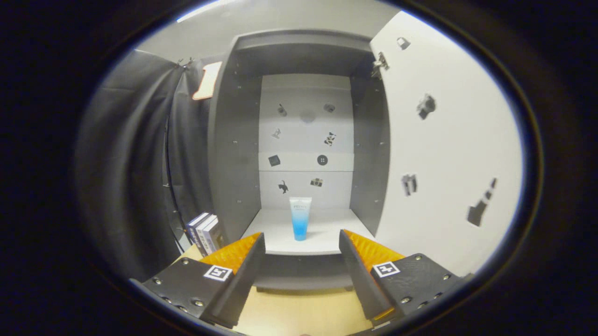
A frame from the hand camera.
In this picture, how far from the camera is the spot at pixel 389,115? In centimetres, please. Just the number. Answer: 27.2
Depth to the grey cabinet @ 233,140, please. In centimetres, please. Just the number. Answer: 32.8
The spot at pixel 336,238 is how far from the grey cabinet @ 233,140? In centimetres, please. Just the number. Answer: 37.7
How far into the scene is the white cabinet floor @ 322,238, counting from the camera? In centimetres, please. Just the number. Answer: 35.8
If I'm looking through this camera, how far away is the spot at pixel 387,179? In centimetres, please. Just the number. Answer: 30.7
